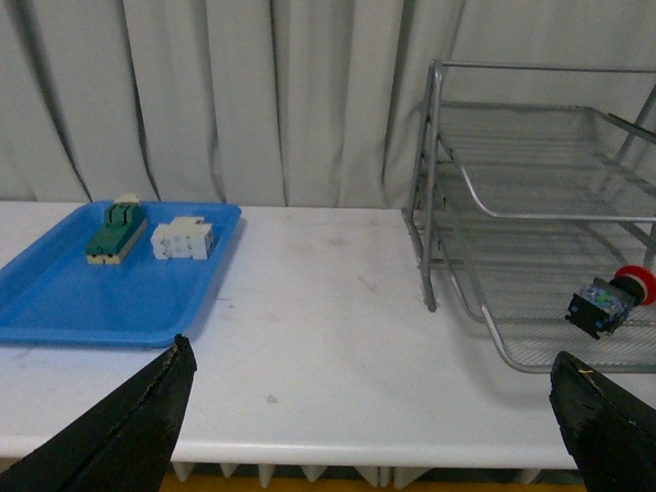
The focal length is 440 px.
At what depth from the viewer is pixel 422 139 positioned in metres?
0.60

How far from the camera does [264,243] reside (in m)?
0.66

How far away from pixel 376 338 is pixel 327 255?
7.24 inches

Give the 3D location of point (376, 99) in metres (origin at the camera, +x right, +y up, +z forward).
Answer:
(0.068, 0.209, 0.632)

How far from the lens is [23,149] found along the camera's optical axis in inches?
27.13

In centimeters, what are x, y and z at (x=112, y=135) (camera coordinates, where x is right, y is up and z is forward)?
(-33.2, 17.0, 68.0)

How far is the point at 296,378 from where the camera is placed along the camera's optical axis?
1.409 feet

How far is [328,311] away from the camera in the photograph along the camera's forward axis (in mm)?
521

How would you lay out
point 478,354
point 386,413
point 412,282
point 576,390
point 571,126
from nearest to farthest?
1. point 576,390
2. point 386,413
3. point 478,354
4. point 412,282
5. point 571,126

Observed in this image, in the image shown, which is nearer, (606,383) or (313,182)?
(606,383)

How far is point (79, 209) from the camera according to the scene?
2.238 ft

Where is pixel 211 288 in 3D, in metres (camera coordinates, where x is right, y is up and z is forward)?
(-0.149, -0.054, 0.561)

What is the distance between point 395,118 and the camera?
665 mm

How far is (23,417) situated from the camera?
384 mm

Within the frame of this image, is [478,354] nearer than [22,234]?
Yes

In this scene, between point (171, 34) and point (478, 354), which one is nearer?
point (478, 354)

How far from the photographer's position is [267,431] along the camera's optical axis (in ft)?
1.23

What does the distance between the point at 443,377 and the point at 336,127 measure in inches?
15.91

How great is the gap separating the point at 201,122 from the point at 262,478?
0.82 m

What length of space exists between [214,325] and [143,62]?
1.273 ft

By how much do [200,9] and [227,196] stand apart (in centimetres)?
28.0

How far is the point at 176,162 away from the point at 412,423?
53.4 centimetres

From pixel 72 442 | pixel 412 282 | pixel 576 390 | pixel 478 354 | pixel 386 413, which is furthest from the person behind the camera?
pixel 412 282
